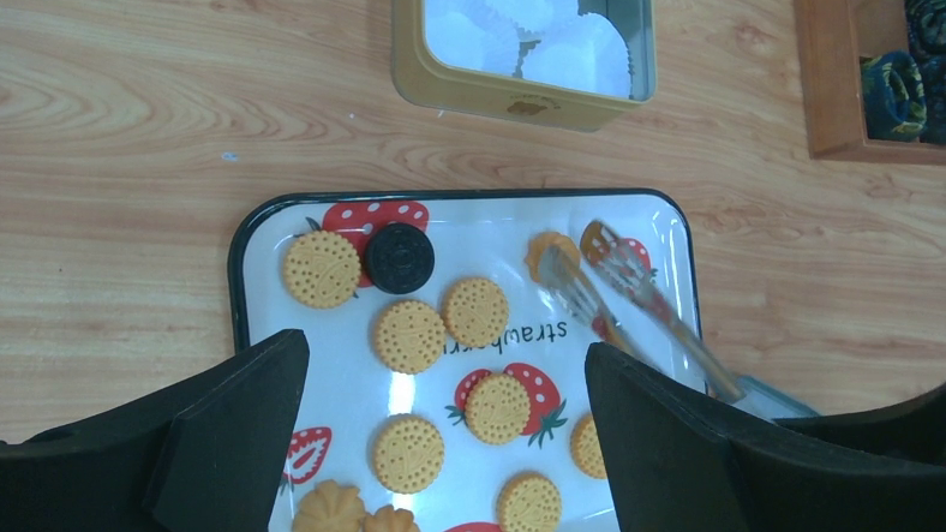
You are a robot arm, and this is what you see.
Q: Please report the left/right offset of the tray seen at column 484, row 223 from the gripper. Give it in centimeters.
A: right by 2.4 cm
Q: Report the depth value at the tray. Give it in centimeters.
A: approx. 37.1 cm
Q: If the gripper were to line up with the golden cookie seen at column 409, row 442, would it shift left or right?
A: left
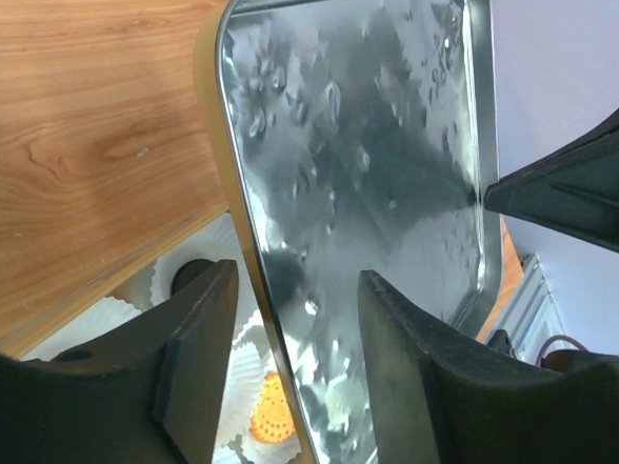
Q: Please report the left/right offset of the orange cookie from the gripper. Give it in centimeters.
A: left by 1.8 cm
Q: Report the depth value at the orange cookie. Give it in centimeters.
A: approx. 32.3 cm
